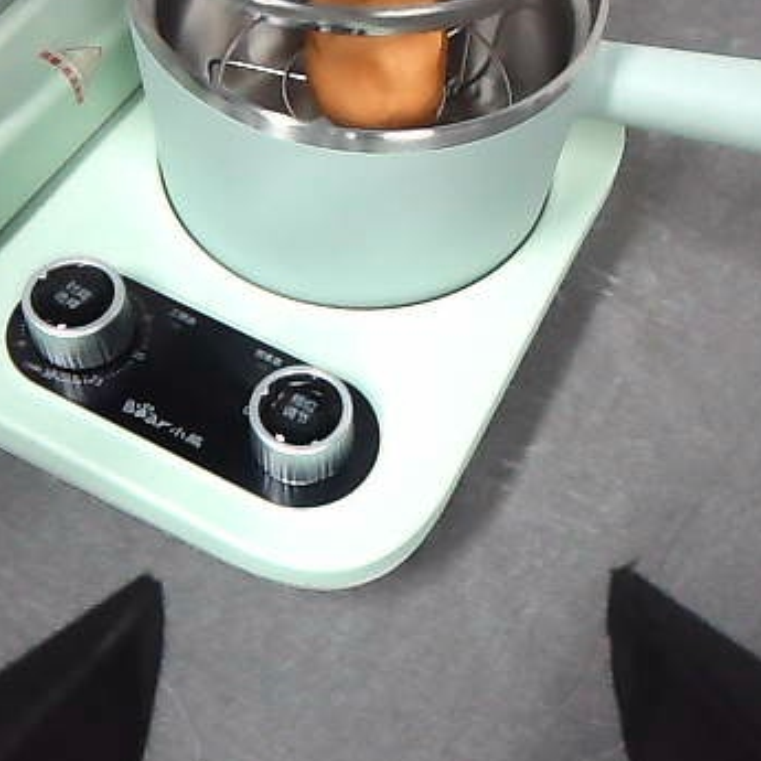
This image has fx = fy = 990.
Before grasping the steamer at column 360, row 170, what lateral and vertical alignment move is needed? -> 7 millimetres left, then 20 millimetres up
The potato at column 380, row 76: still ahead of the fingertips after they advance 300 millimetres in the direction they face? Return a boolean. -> False
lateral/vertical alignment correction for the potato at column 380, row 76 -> 2 millimetres left, then 43 millimetres up
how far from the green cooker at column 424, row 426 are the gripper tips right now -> Around 210 millimetres
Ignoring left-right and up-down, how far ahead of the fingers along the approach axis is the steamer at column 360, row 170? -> Around 192 millimetres
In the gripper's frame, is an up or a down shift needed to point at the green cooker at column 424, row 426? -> Down
